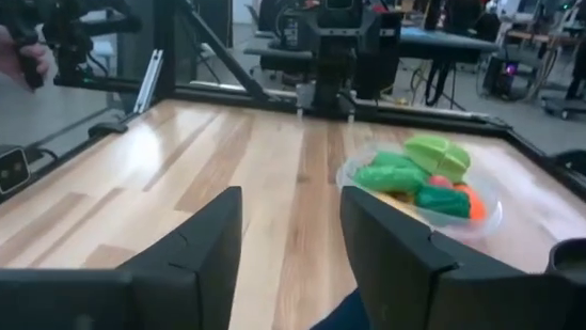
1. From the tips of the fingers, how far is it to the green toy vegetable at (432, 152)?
Around 37.3 cm to the green toy vegetable at (432, 152).
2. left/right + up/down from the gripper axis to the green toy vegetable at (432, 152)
To line the gripper up with the green toy vegetable at (432, 152) in its own frame, it should move 20.0 cm to the right and 10.7 cm down.
